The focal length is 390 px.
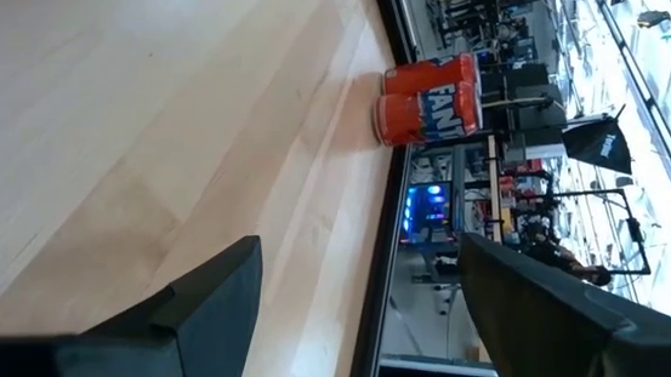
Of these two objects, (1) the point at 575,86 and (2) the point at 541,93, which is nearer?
(2) the point at 541,93

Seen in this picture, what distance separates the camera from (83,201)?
0.160 m

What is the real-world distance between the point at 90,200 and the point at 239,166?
0.347ft

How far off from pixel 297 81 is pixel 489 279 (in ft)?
0.929

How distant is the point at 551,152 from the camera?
3.147m

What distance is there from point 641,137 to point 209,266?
490.9 centimetres

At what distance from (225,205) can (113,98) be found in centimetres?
9.0

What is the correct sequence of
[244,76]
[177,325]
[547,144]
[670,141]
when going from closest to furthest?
[177,325] → [244,76] → [547,144] → [670,141]

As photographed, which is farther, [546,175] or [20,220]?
[546,175]

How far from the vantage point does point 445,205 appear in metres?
3.195

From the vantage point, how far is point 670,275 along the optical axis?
3.627 meters

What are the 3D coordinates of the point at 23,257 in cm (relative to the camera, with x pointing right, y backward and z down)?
(-11.3, -13.7, 2.5)

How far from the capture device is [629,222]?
341.7cm

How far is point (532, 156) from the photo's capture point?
3213 millimetres

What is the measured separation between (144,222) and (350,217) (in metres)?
0.257

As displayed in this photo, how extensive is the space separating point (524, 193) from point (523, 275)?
11.450ft

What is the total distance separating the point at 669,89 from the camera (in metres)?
3.932

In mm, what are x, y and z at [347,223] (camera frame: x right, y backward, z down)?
(12, -412, 36)

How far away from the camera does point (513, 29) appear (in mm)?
4289

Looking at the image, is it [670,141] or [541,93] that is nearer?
[541,93]

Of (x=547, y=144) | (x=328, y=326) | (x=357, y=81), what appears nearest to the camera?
(x=328, y=326)

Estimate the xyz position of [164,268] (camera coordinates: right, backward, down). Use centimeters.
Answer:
(-8.6, -19.6, 4.0)

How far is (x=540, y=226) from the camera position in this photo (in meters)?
3.192
